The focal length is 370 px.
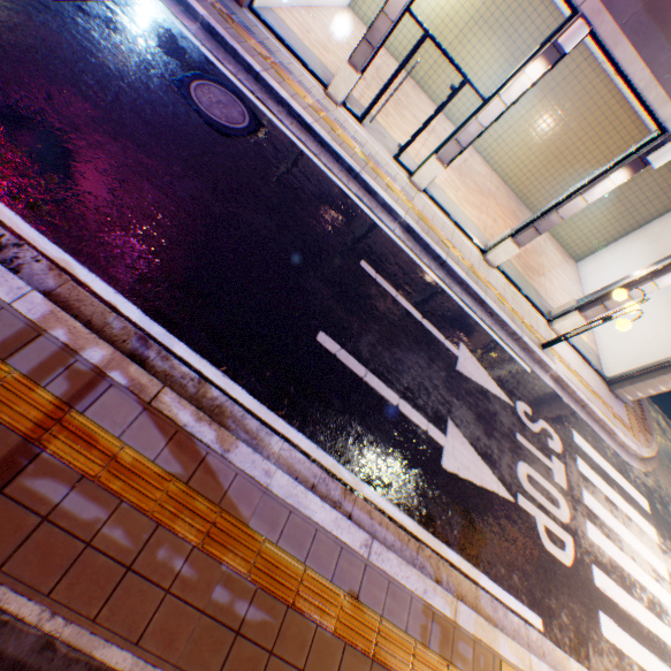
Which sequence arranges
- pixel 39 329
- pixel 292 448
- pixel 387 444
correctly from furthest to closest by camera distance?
pixel 387 444
pixel 292 448
pixel 39 329

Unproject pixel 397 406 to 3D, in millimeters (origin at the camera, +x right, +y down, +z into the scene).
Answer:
(947, 1073, 5634)

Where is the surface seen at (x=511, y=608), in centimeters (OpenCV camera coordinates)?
(244, 376, 522)

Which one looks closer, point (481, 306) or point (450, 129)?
point (481, 306)

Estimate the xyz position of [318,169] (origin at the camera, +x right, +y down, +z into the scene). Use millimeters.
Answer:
(-345, -3349, 7304)

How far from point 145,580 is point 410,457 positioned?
3.52 metres

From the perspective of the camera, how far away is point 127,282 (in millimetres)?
3961

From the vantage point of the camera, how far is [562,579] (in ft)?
20.2

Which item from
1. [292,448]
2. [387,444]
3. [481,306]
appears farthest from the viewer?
[481,306]

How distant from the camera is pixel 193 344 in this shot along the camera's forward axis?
13.5ft

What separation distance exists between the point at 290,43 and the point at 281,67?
153cm

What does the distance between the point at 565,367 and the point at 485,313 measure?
3.10 metres

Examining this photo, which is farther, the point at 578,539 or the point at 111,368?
the point at 578,539

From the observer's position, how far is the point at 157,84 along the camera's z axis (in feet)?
18.4

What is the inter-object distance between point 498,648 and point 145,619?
412 centimetres

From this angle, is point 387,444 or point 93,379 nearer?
point 93,379

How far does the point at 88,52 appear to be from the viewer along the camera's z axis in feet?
16.6

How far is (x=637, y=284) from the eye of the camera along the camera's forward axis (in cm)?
908

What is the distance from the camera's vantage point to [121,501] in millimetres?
2954

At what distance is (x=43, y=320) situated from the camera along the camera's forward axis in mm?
3159

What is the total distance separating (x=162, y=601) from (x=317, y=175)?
681 centimetres

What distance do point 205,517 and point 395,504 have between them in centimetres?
252

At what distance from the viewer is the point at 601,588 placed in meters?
6.71
